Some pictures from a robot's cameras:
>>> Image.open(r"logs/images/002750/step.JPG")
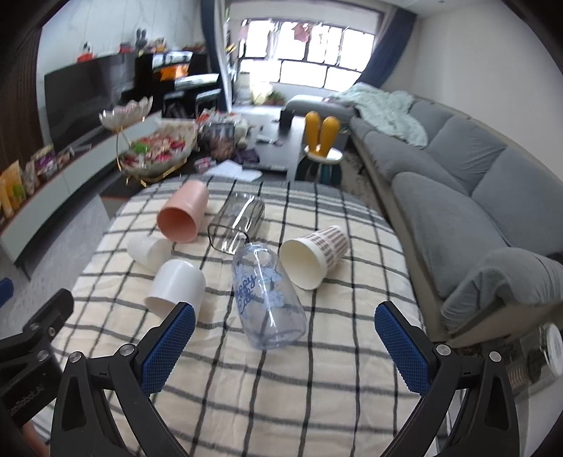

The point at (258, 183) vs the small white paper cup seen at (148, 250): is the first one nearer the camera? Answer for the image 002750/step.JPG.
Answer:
No
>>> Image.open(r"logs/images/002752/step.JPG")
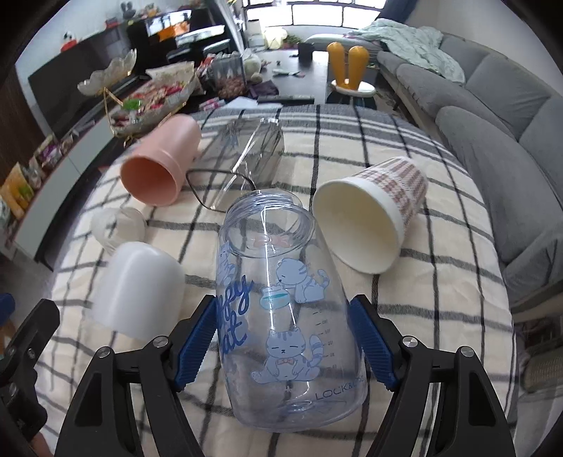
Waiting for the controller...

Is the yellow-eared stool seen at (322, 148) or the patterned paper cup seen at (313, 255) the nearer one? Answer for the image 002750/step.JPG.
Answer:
The patterned paper cup
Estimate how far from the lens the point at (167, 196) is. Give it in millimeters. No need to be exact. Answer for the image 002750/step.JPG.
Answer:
419 millimeters
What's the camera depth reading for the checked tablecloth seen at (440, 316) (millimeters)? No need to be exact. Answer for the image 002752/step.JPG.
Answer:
136 millimeters
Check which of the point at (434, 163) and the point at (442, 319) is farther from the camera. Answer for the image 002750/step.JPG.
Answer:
The point at (434, 163)
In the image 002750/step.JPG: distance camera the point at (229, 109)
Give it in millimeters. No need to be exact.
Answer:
2794 millimeters
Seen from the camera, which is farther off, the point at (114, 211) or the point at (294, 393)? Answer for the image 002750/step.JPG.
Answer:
The point at (114, 211)
